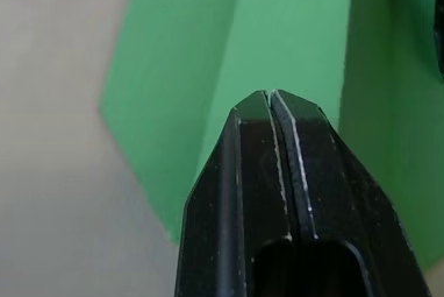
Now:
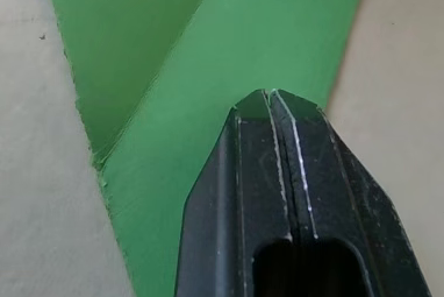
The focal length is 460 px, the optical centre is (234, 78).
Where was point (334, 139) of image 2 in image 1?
on the gripper
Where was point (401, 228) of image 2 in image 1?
on the gripper
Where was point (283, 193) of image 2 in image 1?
on the gripper
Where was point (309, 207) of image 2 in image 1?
on the gripper
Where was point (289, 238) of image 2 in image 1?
on the gripper
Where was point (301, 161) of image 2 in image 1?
on the gripper
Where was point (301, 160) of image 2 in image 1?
on the gripper
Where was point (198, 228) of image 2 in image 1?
on the gripper
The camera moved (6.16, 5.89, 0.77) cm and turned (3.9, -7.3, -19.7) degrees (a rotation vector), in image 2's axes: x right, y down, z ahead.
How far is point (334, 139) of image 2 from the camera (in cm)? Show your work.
Same point in image 1: it moves with the camera, so can't triangulate
Depth ≈ 7.2 cm
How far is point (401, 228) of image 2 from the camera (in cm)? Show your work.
Same point in image 1: it moves with the camera, so can't triangulate
Depth ≈ 6.2 cm
